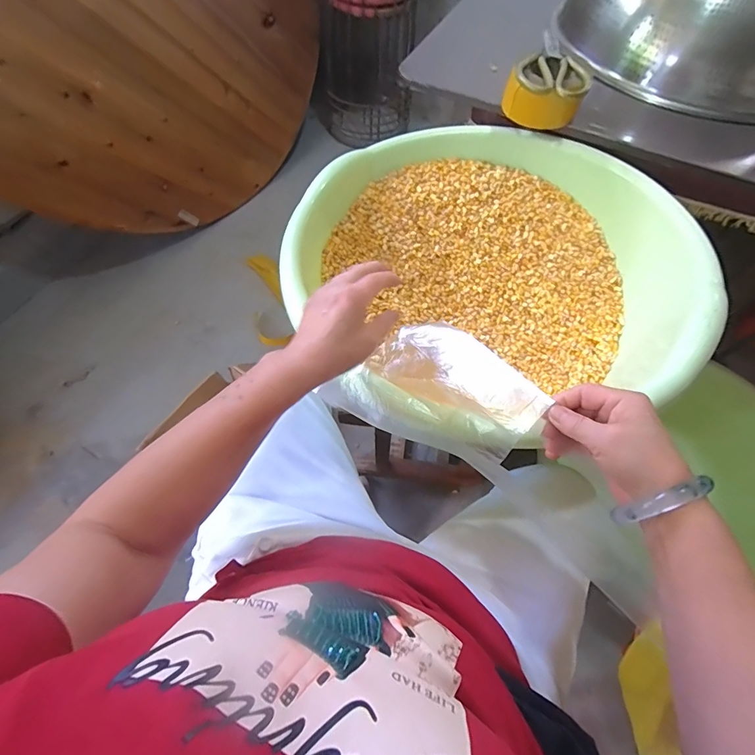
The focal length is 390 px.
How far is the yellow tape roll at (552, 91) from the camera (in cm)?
62.1
